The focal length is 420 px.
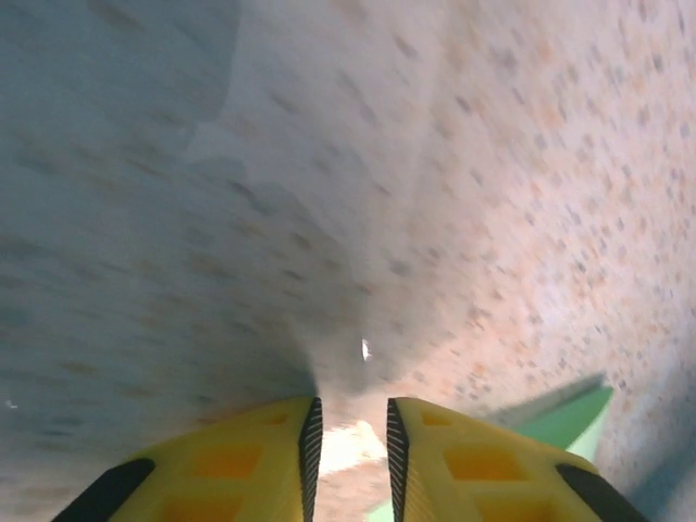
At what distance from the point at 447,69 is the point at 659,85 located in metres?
0.06

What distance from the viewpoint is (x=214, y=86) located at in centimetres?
6.0

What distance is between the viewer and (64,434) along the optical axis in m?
0.07

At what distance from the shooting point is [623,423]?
17.1 centimetres

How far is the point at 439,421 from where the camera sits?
0.08m

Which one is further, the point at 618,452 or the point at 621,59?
the point at 618,452

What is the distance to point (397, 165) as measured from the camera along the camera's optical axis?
0.256ft

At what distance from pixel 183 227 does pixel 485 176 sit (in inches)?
2.36

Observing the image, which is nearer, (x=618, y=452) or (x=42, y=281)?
(x=42, y=281)

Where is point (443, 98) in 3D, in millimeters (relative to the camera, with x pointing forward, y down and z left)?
(77, -29, -17)

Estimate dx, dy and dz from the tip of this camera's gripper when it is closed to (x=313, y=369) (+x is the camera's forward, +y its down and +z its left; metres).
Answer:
(-0.004, -0.011, 0.008)

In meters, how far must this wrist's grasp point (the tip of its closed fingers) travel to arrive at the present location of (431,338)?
0.03

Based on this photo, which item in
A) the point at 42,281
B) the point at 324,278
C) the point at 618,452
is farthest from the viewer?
the point at 618,452

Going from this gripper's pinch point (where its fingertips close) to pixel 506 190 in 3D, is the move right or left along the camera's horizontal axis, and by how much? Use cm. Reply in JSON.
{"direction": "right", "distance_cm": 3.3}

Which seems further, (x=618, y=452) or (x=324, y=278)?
(x=618, y=452)

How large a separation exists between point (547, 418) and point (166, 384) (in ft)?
0.40

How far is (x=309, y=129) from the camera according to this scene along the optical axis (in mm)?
68

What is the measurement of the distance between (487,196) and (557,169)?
0.02 metres

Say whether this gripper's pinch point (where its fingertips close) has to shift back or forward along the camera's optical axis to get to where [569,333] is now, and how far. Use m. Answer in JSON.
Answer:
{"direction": "forward", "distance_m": 0.033}

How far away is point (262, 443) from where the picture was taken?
2.67 inches

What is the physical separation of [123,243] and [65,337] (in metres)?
0.02

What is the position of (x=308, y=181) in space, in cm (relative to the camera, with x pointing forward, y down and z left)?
(7.2, -1.3, 0.7)

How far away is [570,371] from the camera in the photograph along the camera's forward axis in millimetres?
135

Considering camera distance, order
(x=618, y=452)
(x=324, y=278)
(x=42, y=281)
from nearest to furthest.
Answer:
1. (x=42, y=281)
2. (x=324, y=278)
3. (x=618, y=452)

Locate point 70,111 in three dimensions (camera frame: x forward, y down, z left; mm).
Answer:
(54, -19, 36)

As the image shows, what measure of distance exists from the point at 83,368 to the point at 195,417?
0.074 feet

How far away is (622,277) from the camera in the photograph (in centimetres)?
12.7
